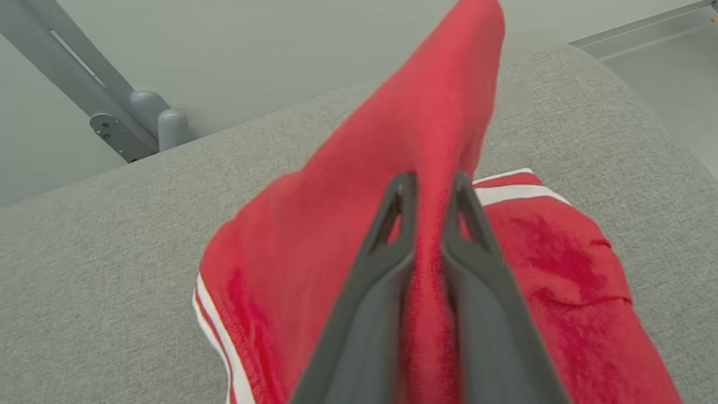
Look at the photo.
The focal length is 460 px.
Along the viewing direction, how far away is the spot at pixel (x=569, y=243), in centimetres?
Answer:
22.1 centimetres
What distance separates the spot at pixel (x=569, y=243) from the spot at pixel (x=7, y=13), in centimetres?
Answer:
60.0 centimetres
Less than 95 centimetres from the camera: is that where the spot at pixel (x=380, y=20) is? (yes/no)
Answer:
yes
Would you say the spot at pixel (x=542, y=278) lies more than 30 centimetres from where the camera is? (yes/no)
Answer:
no
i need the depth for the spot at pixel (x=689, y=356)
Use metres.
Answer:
0.219 metres
